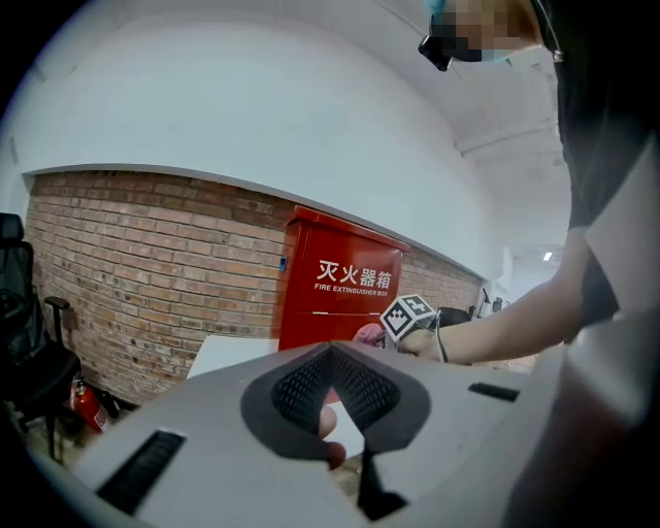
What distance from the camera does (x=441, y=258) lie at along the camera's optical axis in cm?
120.6

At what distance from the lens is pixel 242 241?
0.650 metres

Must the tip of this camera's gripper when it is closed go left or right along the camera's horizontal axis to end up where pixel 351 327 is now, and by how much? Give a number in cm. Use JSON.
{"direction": "right", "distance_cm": 4.9}

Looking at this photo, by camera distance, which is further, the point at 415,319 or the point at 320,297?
the point at 320,297

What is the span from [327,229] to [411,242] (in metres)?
0.838

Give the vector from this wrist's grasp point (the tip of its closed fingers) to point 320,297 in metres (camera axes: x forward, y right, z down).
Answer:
(0.241, -0.029, 0.021)

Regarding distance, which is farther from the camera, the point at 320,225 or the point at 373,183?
the point at 373,183

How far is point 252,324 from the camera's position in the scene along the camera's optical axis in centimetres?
68.4

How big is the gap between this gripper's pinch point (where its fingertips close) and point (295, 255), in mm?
240

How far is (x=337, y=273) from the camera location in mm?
364

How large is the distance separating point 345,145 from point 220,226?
2.360ft

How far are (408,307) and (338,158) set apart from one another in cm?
72.3

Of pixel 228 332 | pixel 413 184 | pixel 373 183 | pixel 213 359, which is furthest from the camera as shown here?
pixel 413 184

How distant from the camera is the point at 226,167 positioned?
47.3cm

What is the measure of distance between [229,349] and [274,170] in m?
0.769

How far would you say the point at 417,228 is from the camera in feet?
3.087

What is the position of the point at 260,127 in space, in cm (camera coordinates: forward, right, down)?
(49.6, -29.0, -58.0)

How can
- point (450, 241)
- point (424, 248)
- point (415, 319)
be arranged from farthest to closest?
point (450, 241), point (424, 248), point (415, 319)

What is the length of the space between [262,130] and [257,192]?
27.6cm

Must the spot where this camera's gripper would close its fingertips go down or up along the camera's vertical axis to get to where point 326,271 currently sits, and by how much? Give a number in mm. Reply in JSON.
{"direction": "up", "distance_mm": 38}

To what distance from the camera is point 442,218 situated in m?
1.089

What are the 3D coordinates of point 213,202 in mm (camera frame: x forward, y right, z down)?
(579, -517, -281)

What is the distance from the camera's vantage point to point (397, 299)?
29.7 centimetres

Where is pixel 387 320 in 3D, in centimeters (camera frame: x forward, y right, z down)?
(30.2, 11.9, 11.4)

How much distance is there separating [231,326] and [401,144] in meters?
1.475

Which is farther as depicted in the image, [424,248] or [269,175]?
[424,248]

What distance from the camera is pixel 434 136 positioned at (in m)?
1.046
